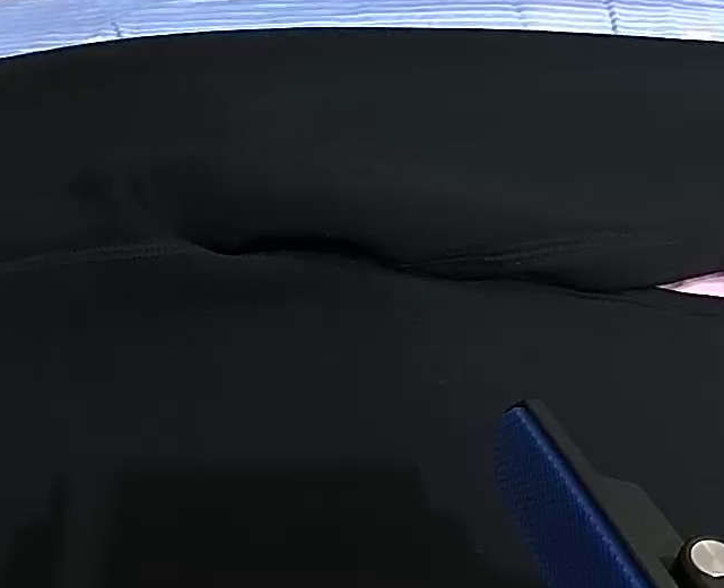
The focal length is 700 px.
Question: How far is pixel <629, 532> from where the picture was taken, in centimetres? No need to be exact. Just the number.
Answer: 8

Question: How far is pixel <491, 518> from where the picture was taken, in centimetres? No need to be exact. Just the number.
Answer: 19

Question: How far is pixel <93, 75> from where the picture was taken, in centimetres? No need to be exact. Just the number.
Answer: 30

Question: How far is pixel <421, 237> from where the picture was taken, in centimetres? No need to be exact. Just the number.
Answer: 24

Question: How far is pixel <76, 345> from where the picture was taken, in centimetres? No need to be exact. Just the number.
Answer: 21

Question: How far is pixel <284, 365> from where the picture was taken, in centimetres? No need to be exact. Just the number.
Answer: 21

